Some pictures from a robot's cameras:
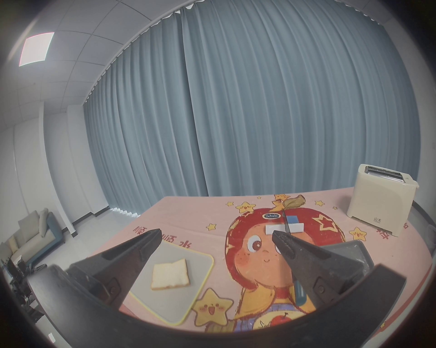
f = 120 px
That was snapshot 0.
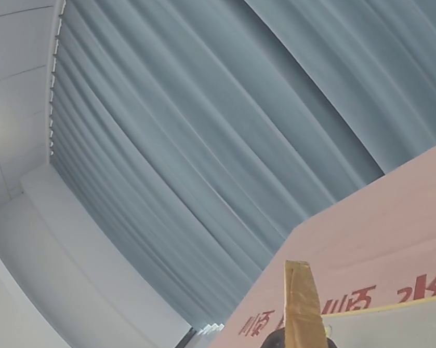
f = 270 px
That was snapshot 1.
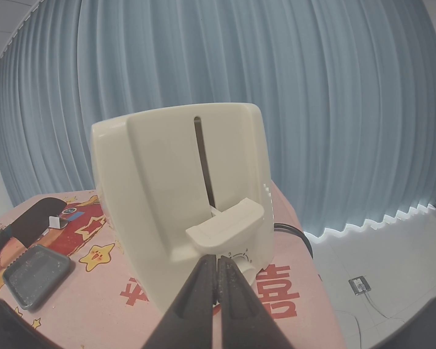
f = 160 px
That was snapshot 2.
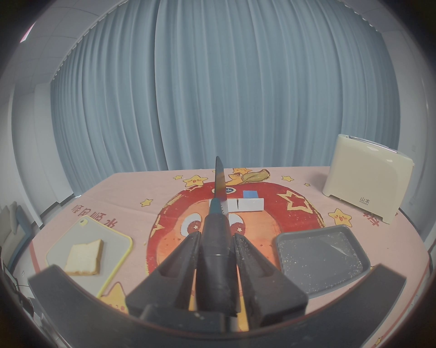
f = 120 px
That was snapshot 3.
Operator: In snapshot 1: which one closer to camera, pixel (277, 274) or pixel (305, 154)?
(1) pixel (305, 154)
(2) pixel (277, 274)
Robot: (2)
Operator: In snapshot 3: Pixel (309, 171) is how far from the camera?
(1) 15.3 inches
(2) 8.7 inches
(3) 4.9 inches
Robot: (1)
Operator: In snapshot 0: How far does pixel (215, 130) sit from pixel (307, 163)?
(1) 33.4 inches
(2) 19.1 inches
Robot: (1)
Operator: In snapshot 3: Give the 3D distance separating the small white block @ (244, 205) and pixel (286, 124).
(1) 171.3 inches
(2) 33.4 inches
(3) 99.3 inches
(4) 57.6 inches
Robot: (2)
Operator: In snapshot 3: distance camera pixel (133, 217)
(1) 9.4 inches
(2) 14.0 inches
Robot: (1)
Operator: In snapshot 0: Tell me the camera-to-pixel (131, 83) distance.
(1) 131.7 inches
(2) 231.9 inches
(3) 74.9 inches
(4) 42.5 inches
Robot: (4)
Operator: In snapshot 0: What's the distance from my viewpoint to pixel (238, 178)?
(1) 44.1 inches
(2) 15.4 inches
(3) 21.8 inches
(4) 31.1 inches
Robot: (1)
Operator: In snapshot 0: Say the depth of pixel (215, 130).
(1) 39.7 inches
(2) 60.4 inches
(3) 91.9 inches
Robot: (1)
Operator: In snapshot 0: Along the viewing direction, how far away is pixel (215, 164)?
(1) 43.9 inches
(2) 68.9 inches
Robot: (1)
